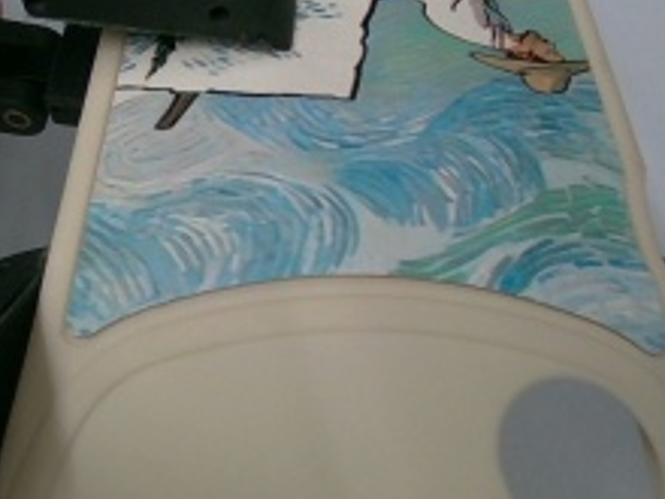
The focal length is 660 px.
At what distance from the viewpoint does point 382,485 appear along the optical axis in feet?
0.21

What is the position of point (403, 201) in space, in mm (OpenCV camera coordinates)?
(8, -6, 77)

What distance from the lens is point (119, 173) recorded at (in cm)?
7.8

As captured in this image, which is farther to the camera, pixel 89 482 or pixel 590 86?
pixel 590 86

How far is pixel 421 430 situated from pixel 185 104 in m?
0.05

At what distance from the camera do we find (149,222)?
0.245ft

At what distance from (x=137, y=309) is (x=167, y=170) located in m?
0.02

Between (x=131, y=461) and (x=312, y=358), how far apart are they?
0.068ft

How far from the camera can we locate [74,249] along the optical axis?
7.4cm

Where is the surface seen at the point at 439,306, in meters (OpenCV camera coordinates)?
(0.011, 0.006, 0.071)

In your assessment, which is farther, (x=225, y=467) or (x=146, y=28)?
(x=146, y=28)

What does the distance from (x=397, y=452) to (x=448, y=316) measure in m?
0.01

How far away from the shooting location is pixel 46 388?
0.07 meters

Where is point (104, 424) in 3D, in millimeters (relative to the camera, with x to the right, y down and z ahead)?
(-23, 18, 66)

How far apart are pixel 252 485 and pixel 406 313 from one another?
2.3 centimetres

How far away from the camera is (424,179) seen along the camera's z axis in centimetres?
7.8

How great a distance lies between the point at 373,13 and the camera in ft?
0.30

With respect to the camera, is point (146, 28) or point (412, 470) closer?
point (412, 470)

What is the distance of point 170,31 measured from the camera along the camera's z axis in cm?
8.5

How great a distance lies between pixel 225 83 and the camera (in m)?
0.09
